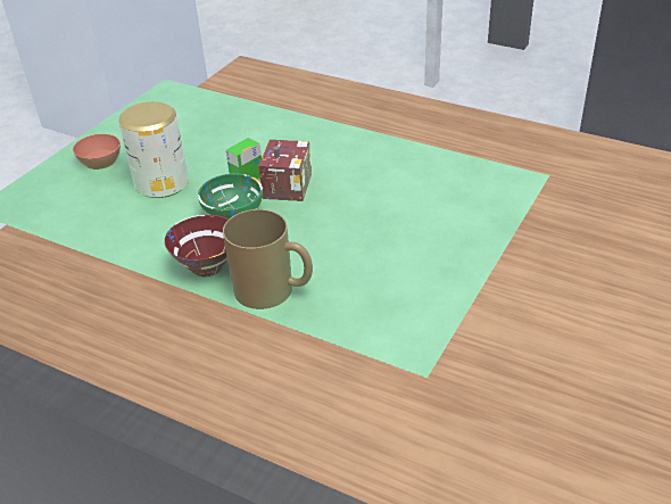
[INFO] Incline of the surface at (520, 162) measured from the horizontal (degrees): 0 degrees
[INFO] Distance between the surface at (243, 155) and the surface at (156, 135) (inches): 4.6 in
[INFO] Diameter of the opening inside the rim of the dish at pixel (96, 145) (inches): 2.5 in
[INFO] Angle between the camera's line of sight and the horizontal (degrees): 39 degrees
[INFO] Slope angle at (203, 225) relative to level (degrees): 65 degrees
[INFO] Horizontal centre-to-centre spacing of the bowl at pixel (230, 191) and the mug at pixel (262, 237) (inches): 6.3 in
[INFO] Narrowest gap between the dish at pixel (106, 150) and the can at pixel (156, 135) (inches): 1.9 in
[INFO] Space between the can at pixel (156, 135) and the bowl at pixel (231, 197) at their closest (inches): 2.0 in
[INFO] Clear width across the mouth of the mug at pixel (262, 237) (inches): 2.7 in
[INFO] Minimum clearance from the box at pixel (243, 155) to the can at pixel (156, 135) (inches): 2.3 in
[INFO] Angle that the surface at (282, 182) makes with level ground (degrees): 90 degrees
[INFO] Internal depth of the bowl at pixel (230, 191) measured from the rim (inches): 1.2 in
